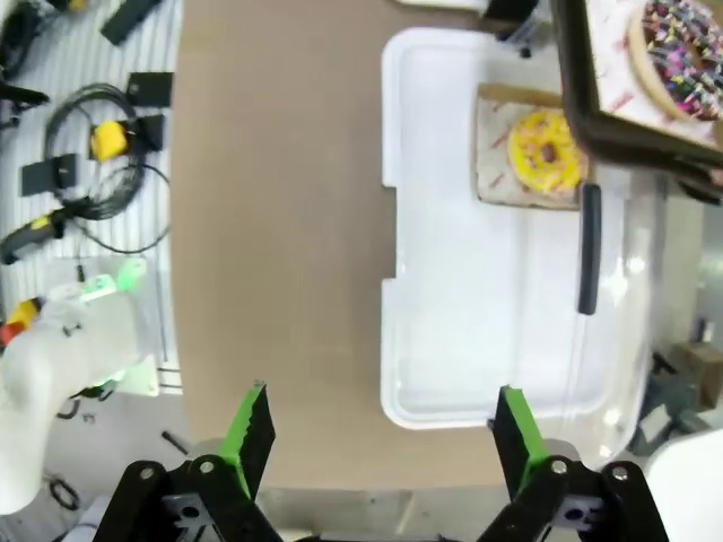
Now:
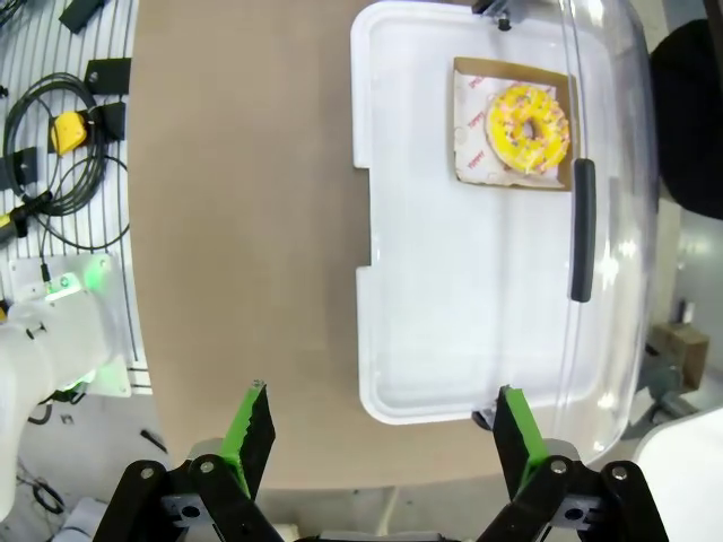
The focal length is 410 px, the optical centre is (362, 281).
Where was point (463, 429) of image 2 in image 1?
[479, 436]
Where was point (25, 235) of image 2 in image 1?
[61, 237]
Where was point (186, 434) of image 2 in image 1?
[214, 431]
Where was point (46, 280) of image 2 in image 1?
[81, 281]
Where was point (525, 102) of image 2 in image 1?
[544, 127]
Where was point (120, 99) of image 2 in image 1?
[160, 112]
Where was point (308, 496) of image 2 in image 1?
[325, 503]
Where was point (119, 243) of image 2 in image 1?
[155, 248]
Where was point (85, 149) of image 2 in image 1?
[124, 158]
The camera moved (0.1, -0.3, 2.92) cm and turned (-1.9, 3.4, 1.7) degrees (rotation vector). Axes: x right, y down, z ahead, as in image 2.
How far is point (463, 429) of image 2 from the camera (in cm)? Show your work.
Match in image 1: (479, 436)
Lens distortion: too large to triangulate
Depth by eye ~ 48.6 cm
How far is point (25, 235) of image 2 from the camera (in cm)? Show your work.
Match in image 1: (61, 237)
Lens distortion: too large to triangulate
Depth by eye ~ 49.9 cm
